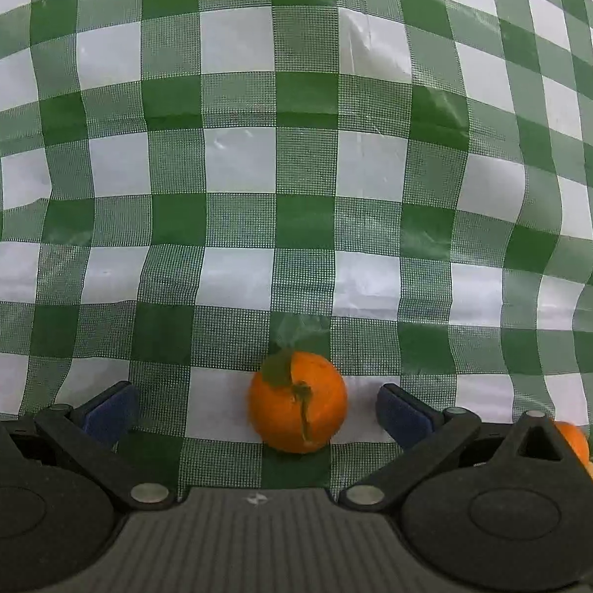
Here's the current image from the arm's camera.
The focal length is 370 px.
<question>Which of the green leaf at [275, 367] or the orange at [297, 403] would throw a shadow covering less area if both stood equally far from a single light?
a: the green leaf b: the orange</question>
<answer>a: the green leaf</answer>
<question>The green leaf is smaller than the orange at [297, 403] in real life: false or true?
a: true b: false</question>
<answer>a: true</answer>
